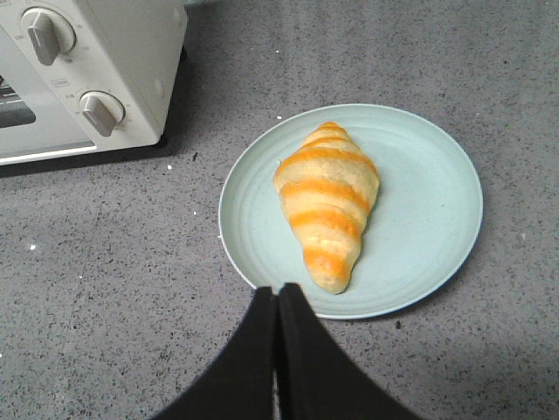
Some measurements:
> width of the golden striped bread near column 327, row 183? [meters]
I'd put it at 0.073 meters.
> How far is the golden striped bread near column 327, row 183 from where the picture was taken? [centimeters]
I'd estimate 31.7 centimeters.
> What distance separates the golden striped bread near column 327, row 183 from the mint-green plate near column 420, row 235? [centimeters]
~8.2 centimeters
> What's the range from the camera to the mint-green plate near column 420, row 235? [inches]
Looks like 12.8 inches.
